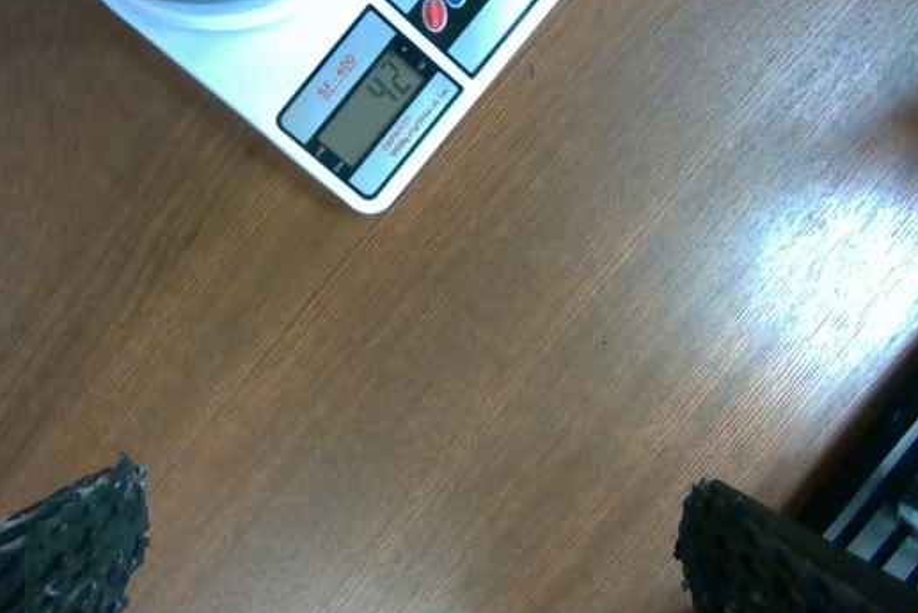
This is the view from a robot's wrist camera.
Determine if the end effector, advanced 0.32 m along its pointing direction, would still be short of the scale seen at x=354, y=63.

No.

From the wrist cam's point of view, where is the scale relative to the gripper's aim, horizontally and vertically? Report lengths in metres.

Left by 0.031 m, up by 0.055 m.

